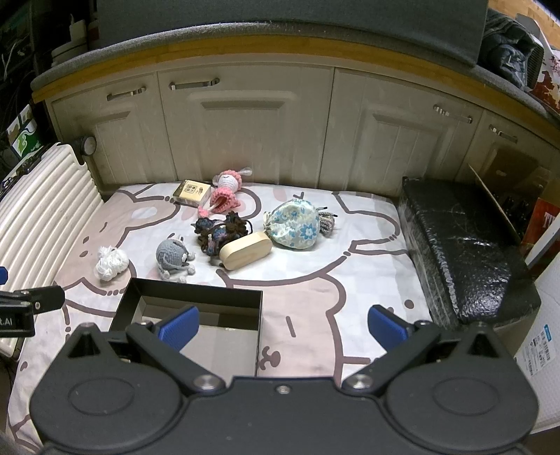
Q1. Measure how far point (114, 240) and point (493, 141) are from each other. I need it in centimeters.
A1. 87.6 centimeters

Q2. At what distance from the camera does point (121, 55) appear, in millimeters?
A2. 316 millimeters

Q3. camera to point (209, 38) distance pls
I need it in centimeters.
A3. 31.4 centimeters

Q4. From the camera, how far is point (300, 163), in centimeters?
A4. 54.1 centimeters

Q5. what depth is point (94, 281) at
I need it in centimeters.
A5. 37.5 centimeters

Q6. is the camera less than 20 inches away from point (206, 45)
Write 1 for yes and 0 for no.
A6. 1

